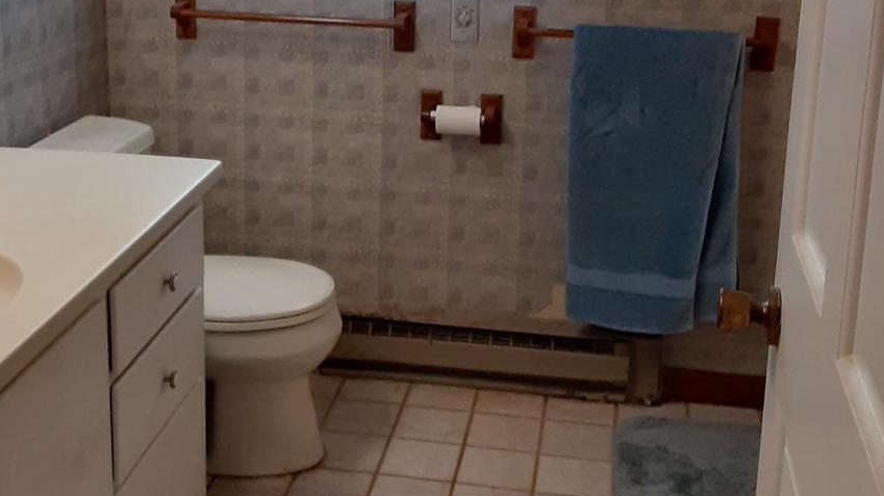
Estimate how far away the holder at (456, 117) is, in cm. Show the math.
Edges: (419, 116), (503, 120)
True size ≈ 20.6 cm
Size in pixels = √((503 - 419)² + (120 - 116)²) = 84 px
Focal length ≈ 1250 px
Distance from the camera = focal length × true size / size in pixels = 1250 × 20.6 / 84 = 306.5 cm
